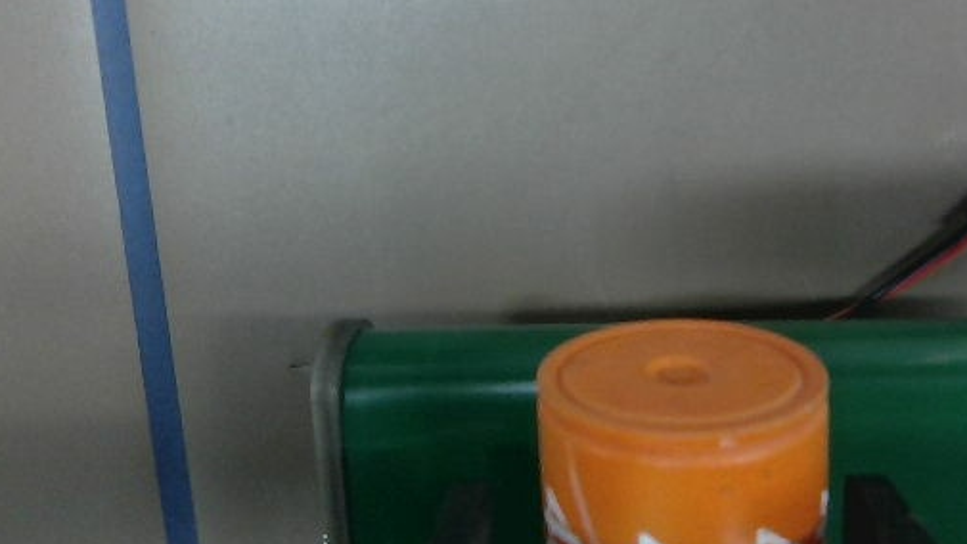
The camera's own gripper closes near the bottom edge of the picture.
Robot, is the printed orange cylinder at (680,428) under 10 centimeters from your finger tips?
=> Yes
